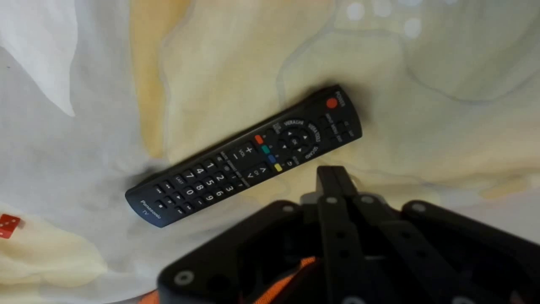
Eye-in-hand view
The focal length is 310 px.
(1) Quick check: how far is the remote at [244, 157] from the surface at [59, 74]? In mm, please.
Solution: Measured point to point, the remote at [244, 157] and the surface at [59, 74] are 152 mm apart.
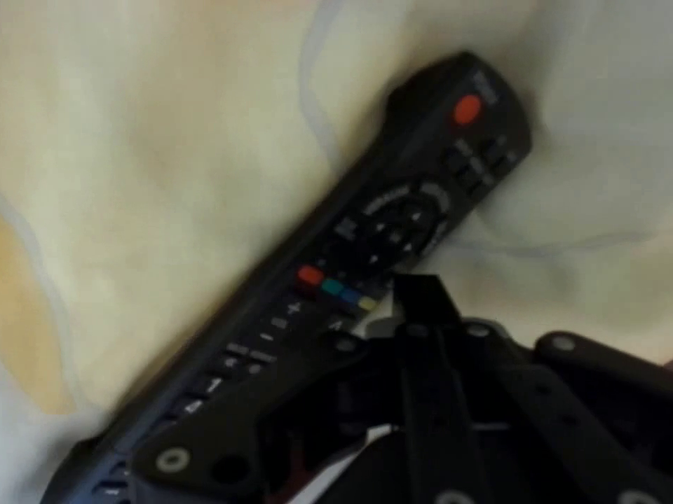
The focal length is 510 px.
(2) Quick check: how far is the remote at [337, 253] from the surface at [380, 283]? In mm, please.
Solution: Measured point to point, the remote at [337, 253] and the surface at [380, 283] are 19 mm apart.
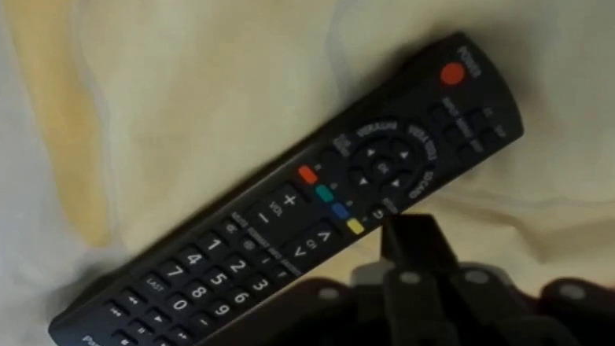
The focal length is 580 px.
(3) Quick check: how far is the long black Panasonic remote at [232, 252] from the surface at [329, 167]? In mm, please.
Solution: Measured point to point, the long black Panasonic remote at [232, 252] and the surface at [329, 167] are 53 mm apart.
